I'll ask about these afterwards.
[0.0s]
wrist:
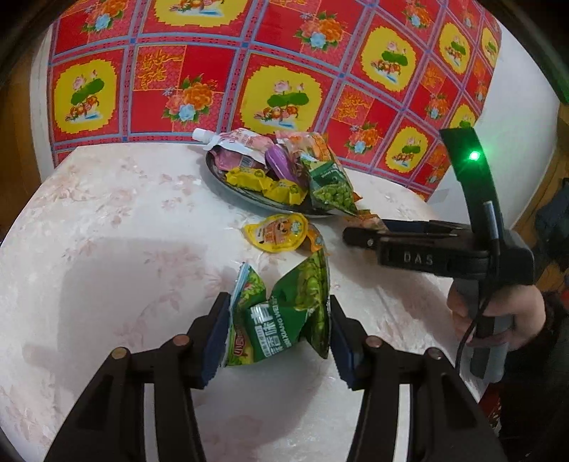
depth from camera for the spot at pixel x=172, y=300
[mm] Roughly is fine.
About 117mm.
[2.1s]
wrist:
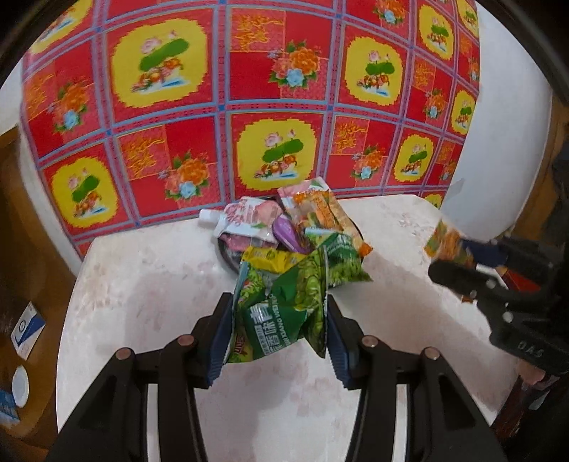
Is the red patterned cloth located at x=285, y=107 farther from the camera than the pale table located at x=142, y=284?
Yes
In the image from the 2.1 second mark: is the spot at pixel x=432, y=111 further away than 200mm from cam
Yes
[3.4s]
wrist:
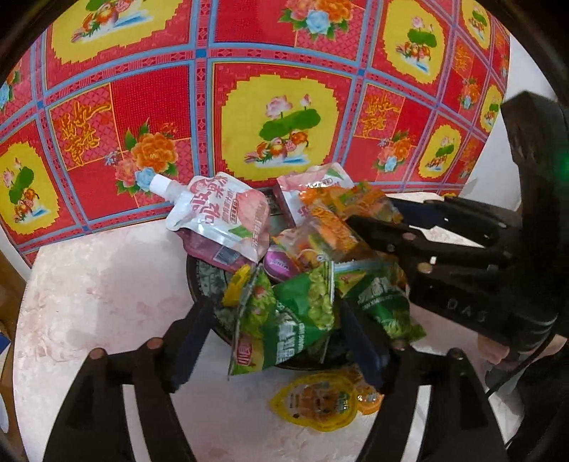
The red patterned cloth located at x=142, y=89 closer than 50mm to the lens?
No
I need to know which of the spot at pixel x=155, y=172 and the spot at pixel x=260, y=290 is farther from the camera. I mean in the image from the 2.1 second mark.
I'd go with the spot at pixel x=155, y=172.
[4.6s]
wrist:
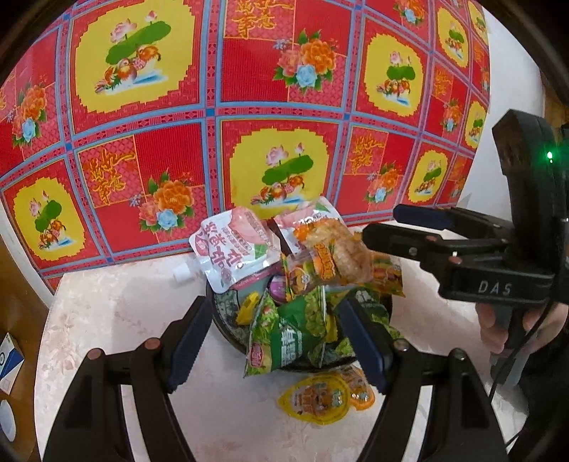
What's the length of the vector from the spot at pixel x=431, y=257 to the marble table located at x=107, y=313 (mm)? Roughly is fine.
I'd say 267mm.
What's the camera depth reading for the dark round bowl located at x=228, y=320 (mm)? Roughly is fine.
Roughly 164mm.
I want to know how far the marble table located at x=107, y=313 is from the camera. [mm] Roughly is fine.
161mm, roughly.
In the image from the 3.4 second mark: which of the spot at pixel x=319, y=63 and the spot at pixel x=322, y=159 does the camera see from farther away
the spot at pixel x=322, y=159
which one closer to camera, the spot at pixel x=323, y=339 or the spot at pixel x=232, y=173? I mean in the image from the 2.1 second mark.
I'd say the spot at pixel x=323, y=339.
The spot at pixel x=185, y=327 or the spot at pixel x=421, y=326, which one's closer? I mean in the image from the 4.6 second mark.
Pretty sure it's the spot at pixel x=185, y=327.
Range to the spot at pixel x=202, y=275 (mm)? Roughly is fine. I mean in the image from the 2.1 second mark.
That's 227mm.
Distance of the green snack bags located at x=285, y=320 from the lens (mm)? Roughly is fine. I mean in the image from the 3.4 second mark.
The camera is 95mm from the green snack bags located at x=285, y=320.
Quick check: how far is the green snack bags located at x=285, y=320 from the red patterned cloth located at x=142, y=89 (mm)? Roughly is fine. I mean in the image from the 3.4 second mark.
Around 185mm.
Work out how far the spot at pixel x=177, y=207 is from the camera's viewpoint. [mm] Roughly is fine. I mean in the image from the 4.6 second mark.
Somewhere near 211mm.
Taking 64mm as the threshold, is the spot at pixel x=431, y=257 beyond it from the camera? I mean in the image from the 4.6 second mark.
Yes
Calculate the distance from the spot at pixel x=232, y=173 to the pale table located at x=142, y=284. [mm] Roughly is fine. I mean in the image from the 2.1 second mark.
Straight line: 185mm.
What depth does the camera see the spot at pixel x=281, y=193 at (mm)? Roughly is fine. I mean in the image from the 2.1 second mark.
287mm or so.
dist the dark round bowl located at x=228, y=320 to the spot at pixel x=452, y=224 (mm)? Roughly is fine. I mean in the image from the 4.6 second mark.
It's about 210mm.
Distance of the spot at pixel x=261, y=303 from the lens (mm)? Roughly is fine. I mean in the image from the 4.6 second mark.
Depth: 138mm.
